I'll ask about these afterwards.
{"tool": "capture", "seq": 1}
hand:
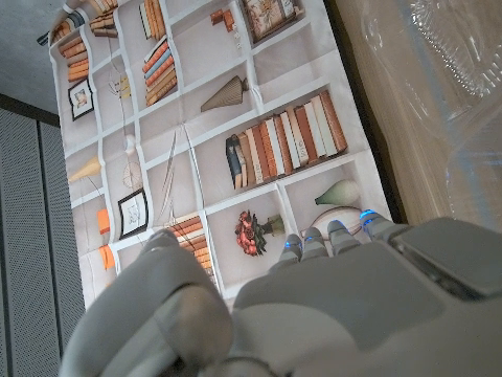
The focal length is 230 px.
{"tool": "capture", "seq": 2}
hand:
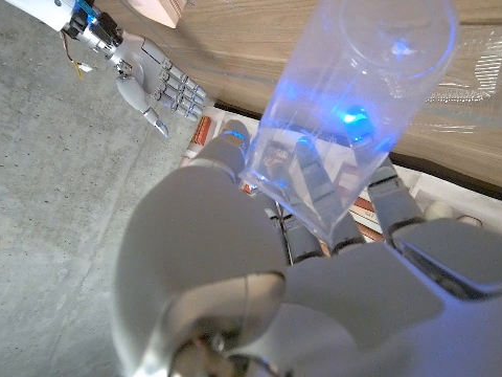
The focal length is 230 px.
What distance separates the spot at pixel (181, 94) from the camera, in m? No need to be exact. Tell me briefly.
The depth is 0.55 m.

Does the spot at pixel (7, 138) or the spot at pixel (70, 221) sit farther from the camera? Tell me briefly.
the spot at pixel (70, 221)

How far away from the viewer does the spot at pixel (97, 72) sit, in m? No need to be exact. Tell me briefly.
Somewhere near 0.77 m.

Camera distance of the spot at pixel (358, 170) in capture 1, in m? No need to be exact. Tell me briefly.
Roughly 0.46 m.

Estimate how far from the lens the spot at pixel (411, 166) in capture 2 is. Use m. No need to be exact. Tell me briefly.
Approximately 0.56 m.

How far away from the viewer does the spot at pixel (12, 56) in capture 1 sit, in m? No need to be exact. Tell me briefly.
Looks like 1.07 m.

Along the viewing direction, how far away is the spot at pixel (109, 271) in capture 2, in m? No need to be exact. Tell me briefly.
1.05 m or so.

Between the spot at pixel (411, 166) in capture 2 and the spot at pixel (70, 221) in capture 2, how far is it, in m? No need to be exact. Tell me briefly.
1.12 m

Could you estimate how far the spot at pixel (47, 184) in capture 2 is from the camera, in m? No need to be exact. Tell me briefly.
About 0.77 m from the camera.

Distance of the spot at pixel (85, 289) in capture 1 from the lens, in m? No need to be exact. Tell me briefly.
About 0.65 m.

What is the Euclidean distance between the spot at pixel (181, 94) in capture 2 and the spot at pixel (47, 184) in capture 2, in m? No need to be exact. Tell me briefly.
The distance is about 0.59 m.

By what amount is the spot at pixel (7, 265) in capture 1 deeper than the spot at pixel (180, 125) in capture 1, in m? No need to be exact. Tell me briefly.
0.41 m, approximately.

